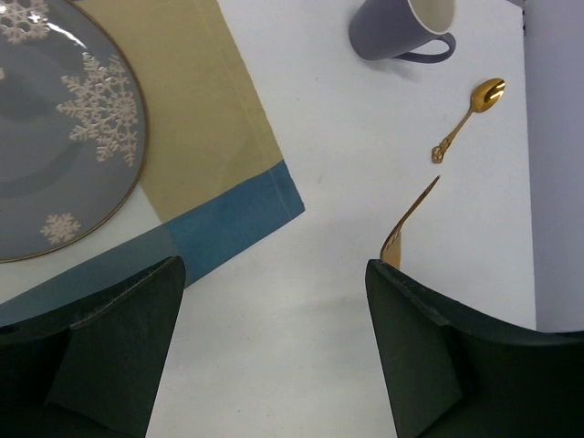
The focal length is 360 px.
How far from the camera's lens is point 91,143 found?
0.29m

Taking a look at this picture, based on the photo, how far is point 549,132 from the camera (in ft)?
2.22

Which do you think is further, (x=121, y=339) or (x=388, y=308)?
(x=388, y=308)

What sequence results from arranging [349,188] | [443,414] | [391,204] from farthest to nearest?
[391,204], [349,188], [443,414]

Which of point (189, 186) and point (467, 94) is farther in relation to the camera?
point (467, 94)

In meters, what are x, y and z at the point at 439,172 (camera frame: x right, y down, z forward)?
(0.225, -0.079, 0.529)

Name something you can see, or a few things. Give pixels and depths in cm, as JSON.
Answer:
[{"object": "grey snowflake plate", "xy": [55, 155], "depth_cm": 27.7}]

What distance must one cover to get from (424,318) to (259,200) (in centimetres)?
29.6

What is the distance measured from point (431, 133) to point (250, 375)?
1.349ft

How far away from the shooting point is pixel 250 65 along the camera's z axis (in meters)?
0.37

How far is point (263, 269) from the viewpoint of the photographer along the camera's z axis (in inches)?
14.84

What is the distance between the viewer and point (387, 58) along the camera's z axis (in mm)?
478

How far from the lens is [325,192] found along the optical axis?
1.379ft

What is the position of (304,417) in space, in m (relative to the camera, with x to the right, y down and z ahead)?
(0.018, 0.217, 0.400)

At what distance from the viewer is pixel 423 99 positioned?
51.3 cm

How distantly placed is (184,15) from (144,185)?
0.552 feet

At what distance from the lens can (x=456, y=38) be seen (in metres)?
0.56

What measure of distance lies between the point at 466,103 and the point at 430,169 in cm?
14.6
